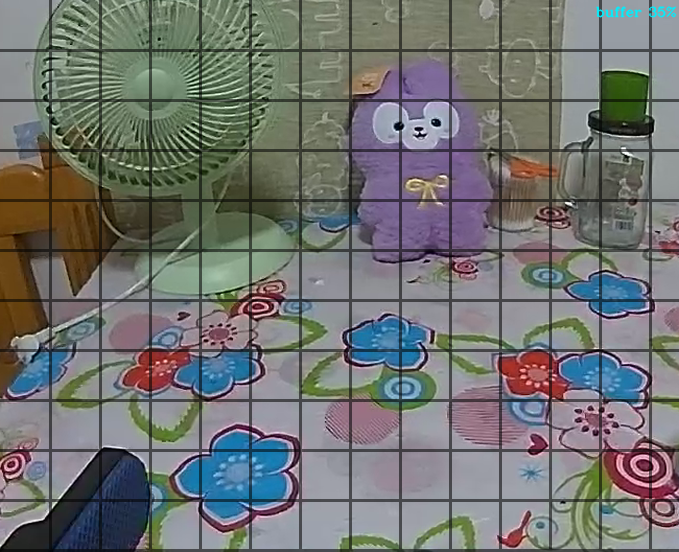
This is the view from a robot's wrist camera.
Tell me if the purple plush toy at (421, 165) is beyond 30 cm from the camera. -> yes
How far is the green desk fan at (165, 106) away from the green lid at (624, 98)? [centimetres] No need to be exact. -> 45
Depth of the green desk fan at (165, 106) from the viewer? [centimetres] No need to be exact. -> 51
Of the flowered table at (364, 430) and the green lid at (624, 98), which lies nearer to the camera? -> flowered table
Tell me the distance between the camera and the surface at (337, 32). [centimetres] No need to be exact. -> 71
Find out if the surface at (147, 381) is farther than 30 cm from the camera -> yes
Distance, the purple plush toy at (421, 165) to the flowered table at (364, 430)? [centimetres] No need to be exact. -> 31
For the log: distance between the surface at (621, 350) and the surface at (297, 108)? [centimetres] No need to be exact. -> 46
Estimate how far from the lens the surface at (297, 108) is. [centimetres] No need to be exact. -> 74
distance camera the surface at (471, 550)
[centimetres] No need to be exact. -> 33
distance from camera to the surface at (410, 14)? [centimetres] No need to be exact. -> 69
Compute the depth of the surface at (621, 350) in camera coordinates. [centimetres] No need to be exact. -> 49
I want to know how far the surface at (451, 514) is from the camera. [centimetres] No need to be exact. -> 36
